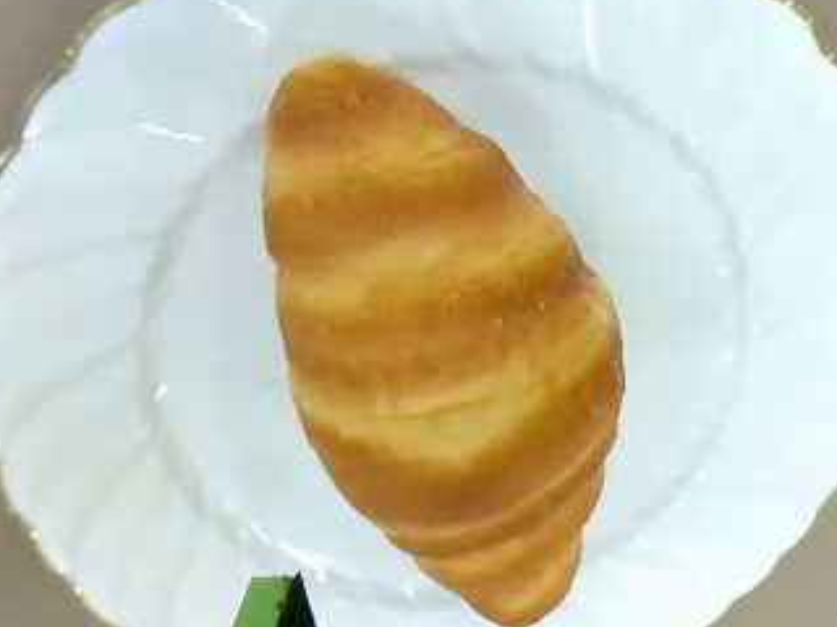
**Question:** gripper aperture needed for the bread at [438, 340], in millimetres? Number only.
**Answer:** 69

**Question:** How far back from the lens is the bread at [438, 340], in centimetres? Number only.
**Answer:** 17

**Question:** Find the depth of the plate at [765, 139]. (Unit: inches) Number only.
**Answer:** 8

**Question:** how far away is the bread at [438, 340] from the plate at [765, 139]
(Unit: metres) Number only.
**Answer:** 0.09

